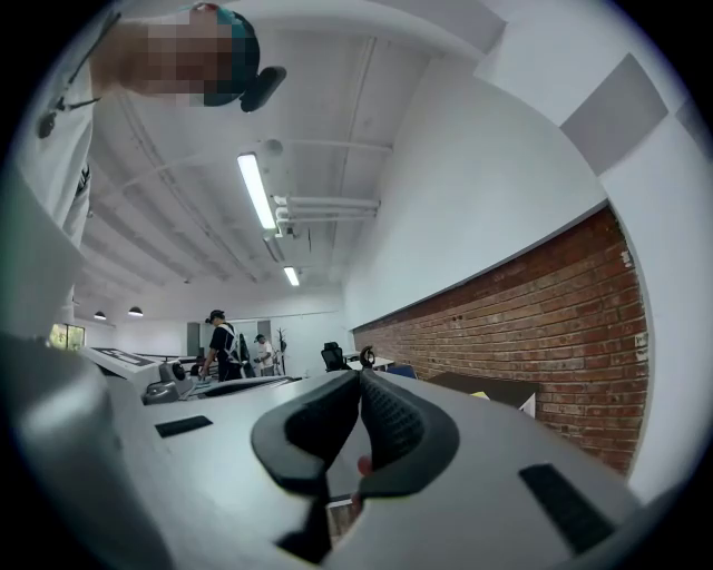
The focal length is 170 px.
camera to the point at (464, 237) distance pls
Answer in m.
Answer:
approximately 0.98 metres
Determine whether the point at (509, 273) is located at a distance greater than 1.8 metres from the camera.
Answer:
no
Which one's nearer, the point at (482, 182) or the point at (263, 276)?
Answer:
the point at (482, 182)
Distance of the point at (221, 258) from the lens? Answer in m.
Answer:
approximately 3.91 metres
